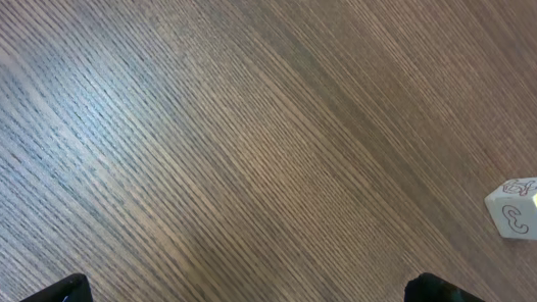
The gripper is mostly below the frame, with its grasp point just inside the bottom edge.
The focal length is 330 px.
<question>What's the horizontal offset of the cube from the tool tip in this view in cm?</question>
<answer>16.4 cm to the right</answer>
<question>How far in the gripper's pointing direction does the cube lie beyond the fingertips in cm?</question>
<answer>About 9.7 cm</answer>
